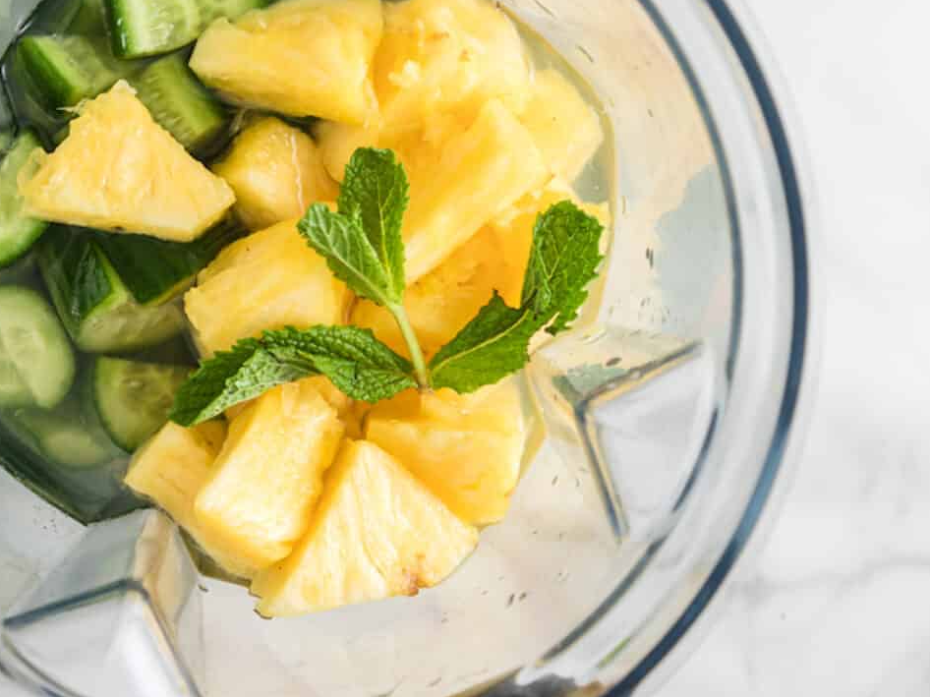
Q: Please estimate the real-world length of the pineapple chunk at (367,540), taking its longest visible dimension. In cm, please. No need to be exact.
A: I'd put the pineapple chunk at (367,540) at 4 cm.
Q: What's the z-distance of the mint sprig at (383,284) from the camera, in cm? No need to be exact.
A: Around 47 cm.
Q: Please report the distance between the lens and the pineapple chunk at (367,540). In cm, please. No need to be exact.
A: Estimated at 47 cm.
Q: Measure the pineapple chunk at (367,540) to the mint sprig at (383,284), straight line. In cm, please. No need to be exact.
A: Somewhere around 4 cm.
